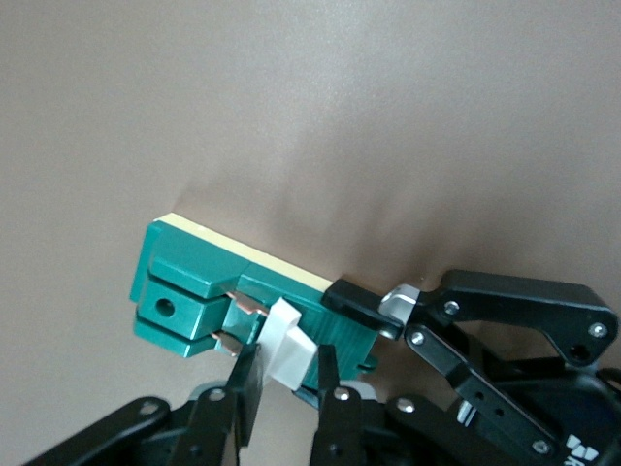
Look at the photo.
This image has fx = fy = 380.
Give me the depth of the spot at pixel <207, 129>. Answer in a sentence.
From the lens, the spot at pixel <207, 129> is about 7.2 inches away.
Can you estimate how far the spot at pixel <38, 133> is from the spot at pixel <207, 129>? Answer in a sentence.
A straight line from the spot at pixel <207, 129> to the spot at pixel <38, 133> would be 3.7 inches long.
Which is nearest the camera out of the spot at pixel <120, 216> and the spot at pixel <341, 138>? Answer in a sentence.
The spot at pixel <120, 216> and the spot at pixel <341, 138> differ in depth, and the closer of them is the spot at pixel <341, 138>.
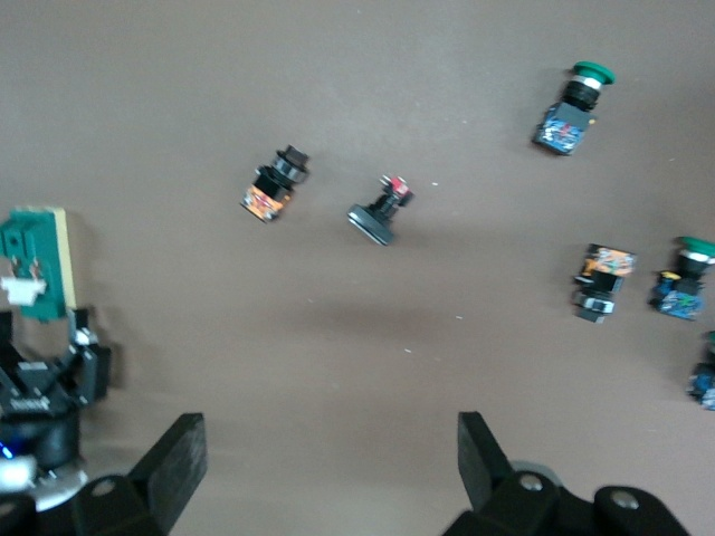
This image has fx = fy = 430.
Give me the depth of the spot at pixel <305, 344>. Answer in a sentence.
From the lens, the spot at pixel <305, 344> is about 19.3 inches away.
Can you estimate how far the spot at pixel <305, 344> is from the spot at pixel <505, 169>? Answer in a sentence.
A straight line from the spot at pixel <505, 169> to the spot at pixel <305, 344> would be 11.2 inches long.
Which is nearest the camera out of the spot at pixel <218, 360> and the spot at pixel <505, 169>? Answer in a sentence.
The spot at pixel <218, 360> and the spot at pixel <505, 169> differ in depth, and the closer of them is the spot at pixel <505, 169>.
